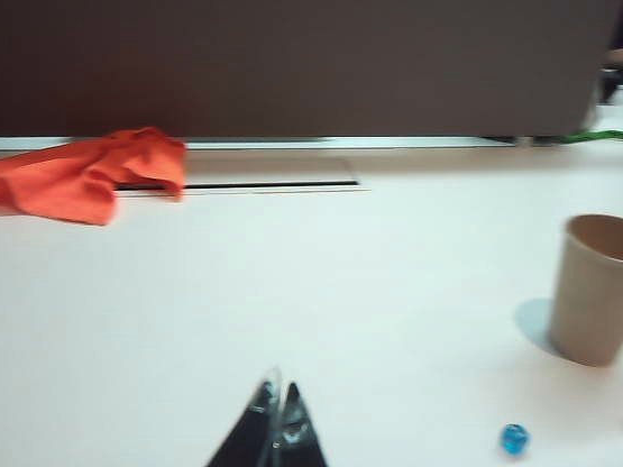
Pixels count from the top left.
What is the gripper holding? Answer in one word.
Nothing
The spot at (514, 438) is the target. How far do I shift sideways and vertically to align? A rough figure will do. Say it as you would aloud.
Right by five inches, down by seven inches.
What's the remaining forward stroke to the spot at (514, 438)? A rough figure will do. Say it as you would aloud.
Five inches.
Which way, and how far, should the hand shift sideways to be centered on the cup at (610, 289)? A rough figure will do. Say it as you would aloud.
Right by eight inches.
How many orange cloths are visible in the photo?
There is one orange cloth.
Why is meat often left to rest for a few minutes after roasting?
Resting lets the juices settle back into the meat, so it stays moist when cut.
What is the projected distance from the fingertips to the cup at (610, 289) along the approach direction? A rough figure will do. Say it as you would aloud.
Eight inches.
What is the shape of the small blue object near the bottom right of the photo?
It is round, like a bead or small ball.
